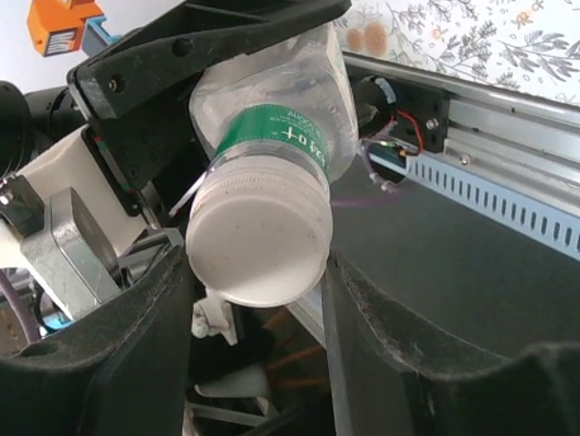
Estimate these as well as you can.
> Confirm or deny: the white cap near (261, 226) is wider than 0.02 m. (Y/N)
Y.
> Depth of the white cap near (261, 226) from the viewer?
127 mm.
